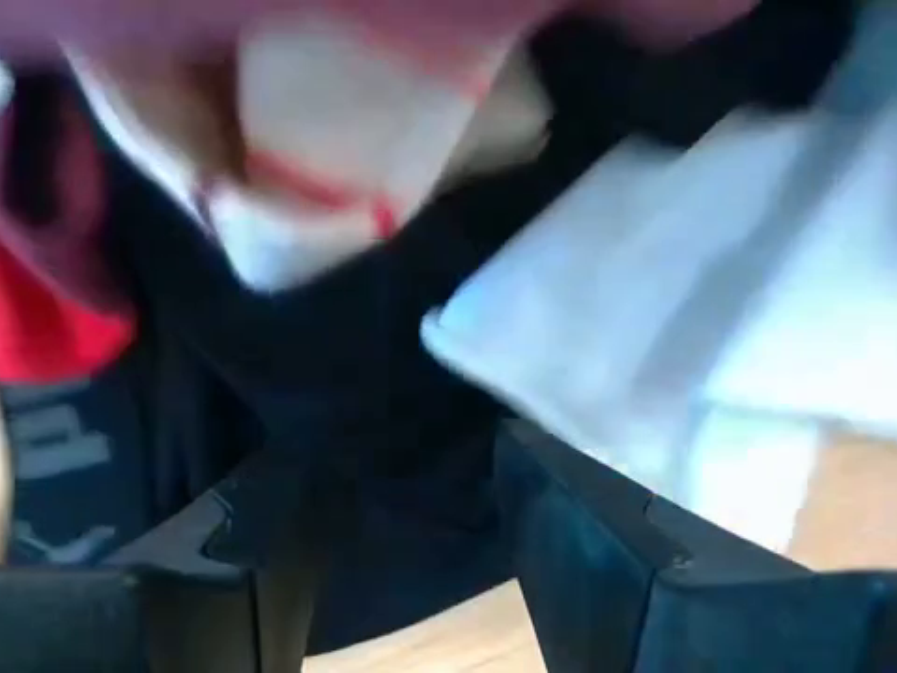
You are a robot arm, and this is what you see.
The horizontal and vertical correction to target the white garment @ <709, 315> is 0.05 m right and 0.02 m up.
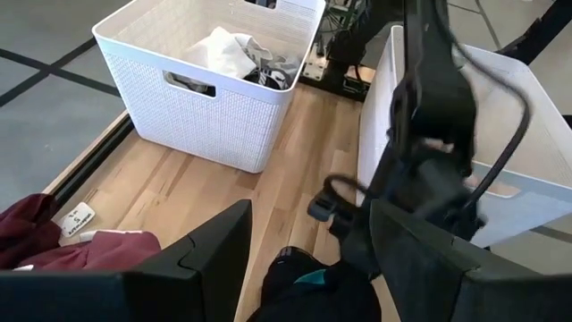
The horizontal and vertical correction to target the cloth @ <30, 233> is 0.33 m left and 0.15 m down.
